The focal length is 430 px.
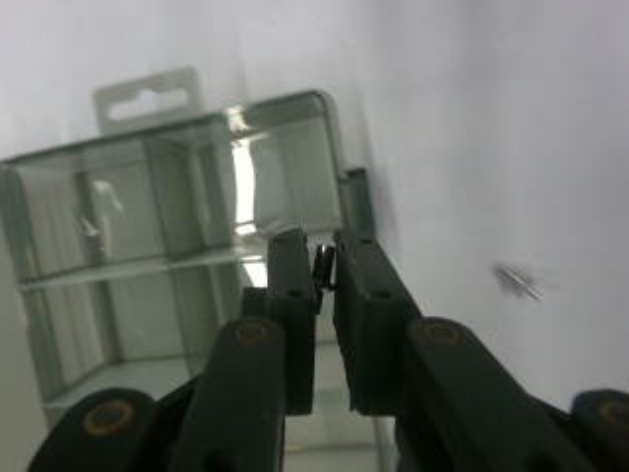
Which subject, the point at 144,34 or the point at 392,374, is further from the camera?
the point at 144,34

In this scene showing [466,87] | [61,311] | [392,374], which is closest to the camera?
[392,374]

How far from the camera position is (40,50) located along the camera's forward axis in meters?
0.19

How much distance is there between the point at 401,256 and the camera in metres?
0.18

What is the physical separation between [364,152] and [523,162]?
61 mm

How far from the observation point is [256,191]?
0.18m

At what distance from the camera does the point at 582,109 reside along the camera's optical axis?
0.17 metres

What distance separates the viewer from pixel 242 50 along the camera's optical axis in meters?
0.18

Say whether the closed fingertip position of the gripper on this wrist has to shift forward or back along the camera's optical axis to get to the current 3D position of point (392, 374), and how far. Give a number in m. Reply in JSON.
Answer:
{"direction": "back", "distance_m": 0.043}

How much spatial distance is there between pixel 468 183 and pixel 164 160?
0.12 metres

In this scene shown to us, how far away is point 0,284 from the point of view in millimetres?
202

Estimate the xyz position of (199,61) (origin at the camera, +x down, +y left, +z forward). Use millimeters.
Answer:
(-75, 50, 180)

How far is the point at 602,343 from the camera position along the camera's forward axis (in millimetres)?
174

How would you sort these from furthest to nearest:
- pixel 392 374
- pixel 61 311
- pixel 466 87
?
pixel 61 311 > pixel 466 87 > pixel 392 374

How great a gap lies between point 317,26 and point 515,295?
5.30 inches

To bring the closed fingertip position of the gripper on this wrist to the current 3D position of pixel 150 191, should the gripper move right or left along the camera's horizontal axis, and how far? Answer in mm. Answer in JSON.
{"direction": "left", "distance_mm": 76}

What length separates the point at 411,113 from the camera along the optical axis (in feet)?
0.57

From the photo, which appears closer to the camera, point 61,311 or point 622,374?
point 622,374

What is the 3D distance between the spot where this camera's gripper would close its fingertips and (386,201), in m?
0.07

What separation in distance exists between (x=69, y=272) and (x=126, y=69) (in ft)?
0.31

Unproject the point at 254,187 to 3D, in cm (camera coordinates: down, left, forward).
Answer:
(-2.1, 2.6, 18.2)

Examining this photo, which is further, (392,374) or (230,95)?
(230,95)

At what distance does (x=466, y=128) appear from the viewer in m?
0.17

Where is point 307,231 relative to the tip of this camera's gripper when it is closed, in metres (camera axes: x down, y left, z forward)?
(-0.010, 0.005, 0.068)

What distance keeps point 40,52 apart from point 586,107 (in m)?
0.23

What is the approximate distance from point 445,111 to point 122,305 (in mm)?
166

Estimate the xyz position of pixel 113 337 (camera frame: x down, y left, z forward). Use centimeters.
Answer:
(4.9, 9.7, 19.8)
